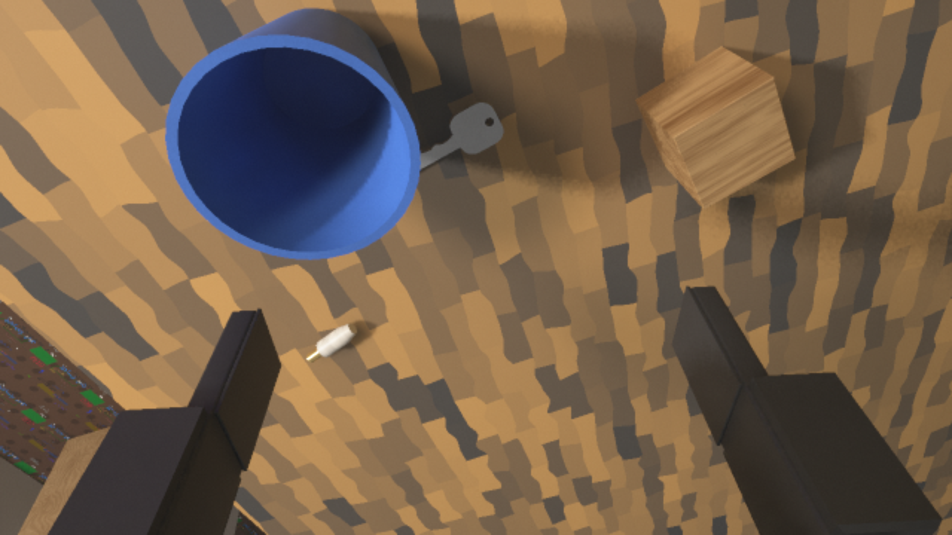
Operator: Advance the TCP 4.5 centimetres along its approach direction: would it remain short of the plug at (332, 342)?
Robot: yes
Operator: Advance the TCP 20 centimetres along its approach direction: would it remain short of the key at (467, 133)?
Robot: no
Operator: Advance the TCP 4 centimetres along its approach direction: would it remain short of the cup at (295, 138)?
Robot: yes
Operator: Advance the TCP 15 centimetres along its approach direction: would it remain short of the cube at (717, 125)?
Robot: no
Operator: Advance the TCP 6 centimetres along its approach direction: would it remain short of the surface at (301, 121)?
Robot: yes
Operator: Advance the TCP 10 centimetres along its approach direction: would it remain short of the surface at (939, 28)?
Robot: yes
